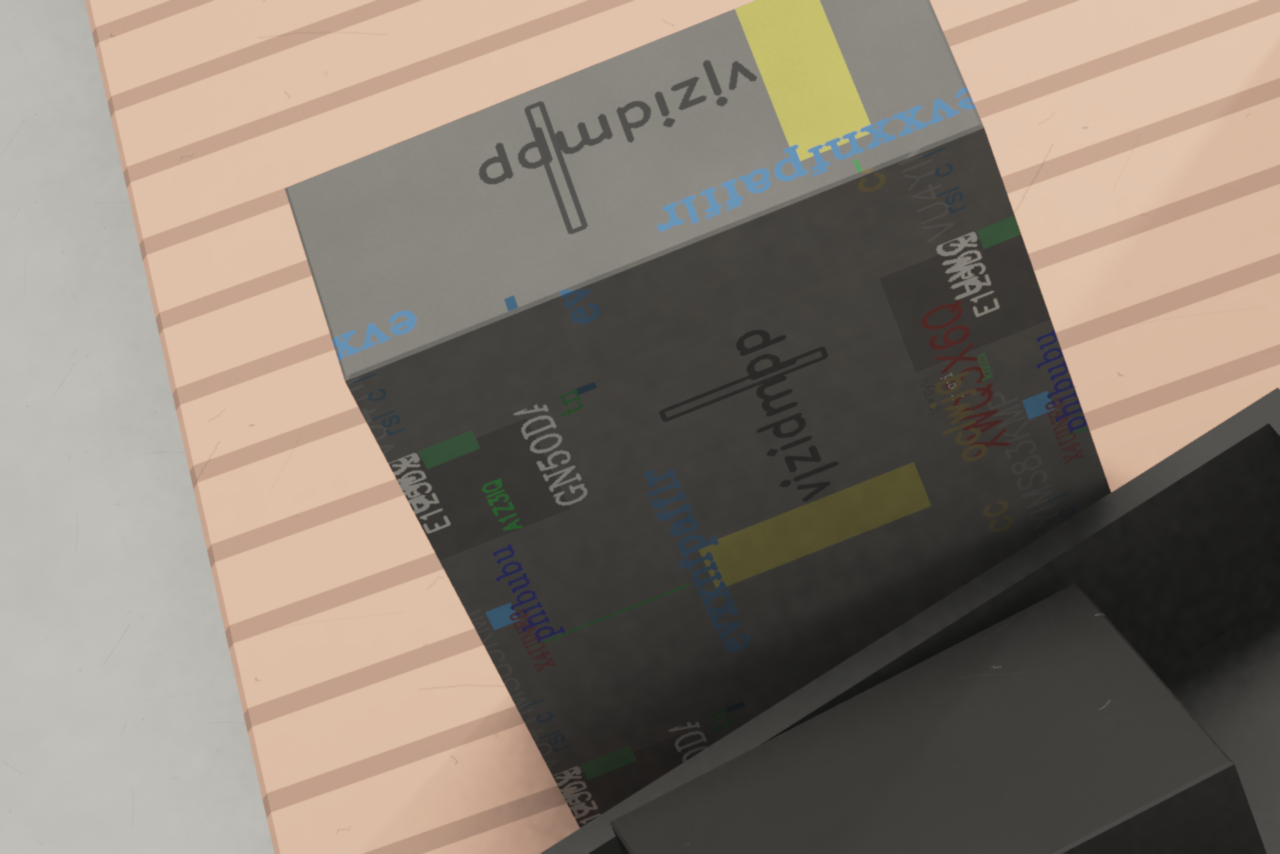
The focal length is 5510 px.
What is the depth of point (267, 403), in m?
1.61
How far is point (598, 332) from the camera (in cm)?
133.1
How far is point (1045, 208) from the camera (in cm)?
157.8
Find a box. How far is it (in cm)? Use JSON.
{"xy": [702, 369], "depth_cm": 135.2}
